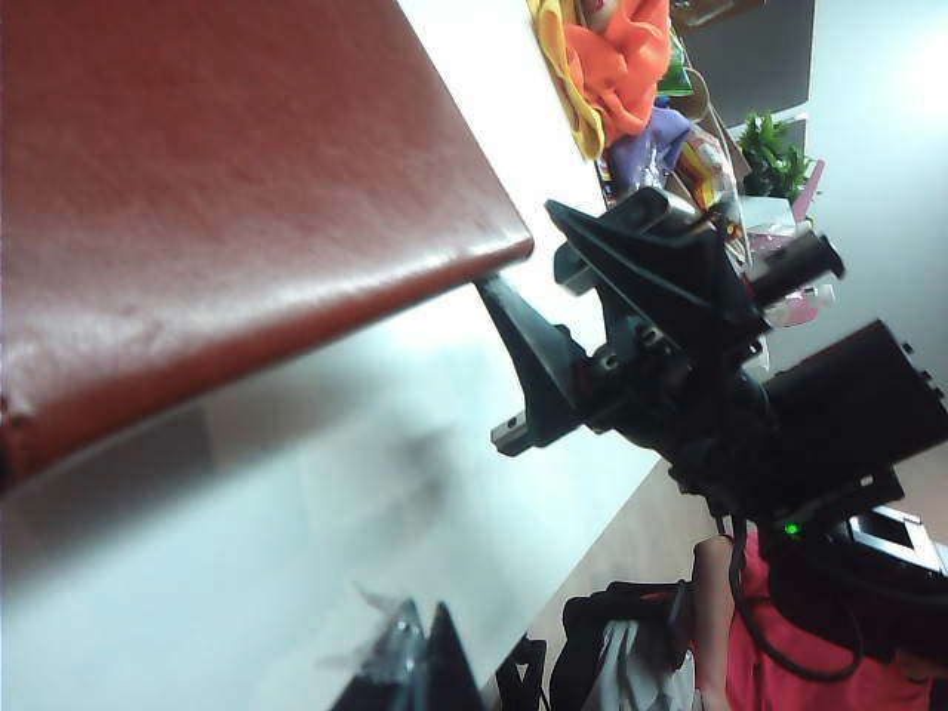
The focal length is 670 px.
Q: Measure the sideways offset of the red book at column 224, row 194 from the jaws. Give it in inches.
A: 2 in to the left
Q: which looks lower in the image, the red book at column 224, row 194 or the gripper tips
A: the gripper tips
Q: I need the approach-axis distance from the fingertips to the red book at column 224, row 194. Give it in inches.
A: approximately 4 in
